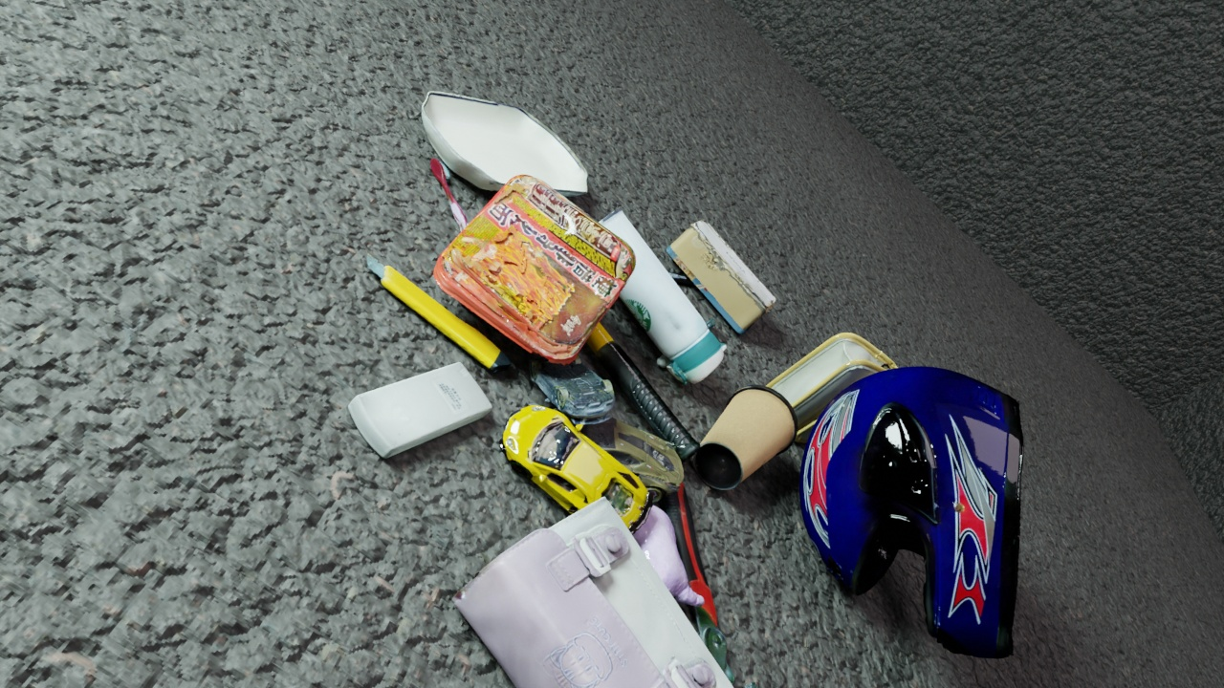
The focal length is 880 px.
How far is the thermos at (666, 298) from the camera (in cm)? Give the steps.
Opposite edges: (600, 220), (714, 370)
True size parallel to the image plane ≈ 22.6 cm
Apparent size = √((714 - 600)² + (370 - 220)²) = 188 px
Depth = focal length × true size / apparent size = 880 × 22.6 / 188 = 105.8 cm
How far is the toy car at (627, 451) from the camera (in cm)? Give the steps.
Opposite edges: (602, 422), (676, 492)
True size parallel to the image plane ≈ 10.2 cm
Apparent size = √((676 - 602)² + (492 - 422)²) = 102 px
Depth = focal length × true size / apparent size = 880 × 10.2 / 102 = 88.0 cm
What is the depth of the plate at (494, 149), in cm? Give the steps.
Opposite edges: (425, 133), (584, 167)
True size parallel to the image plane ≈ 20.4 cm
Apparent size = √((584 - 425)² + (167 - 133)²) = 163 px
Depth = focal length × true size / apparent size = 880 × 20.4 / 163 = 110.1 cm
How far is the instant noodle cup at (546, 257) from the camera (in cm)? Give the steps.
Opposite edges: (467, 224), (601, 320)
True size parallel to the image plane ≈ 16.9 cm
Apparent size = √((601 - 467)² + (320 - 224)²) = 165 px
Depth = focal length × true size / apparent size = 880 × 16.9 / 165 = 90.1 cm
